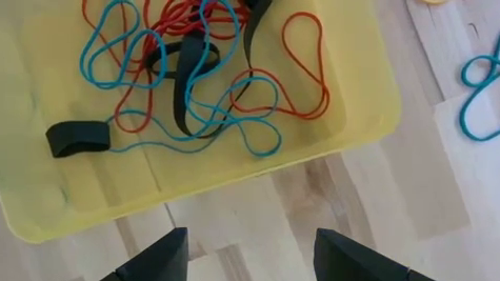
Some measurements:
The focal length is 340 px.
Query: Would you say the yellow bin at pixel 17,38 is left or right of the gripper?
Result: Looks like left.
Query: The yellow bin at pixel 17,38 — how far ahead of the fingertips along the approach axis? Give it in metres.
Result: 0.203 metres forward.
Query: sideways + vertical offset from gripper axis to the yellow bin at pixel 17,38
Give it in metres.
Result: It's 0.178 metres left and 0.073 metres up.
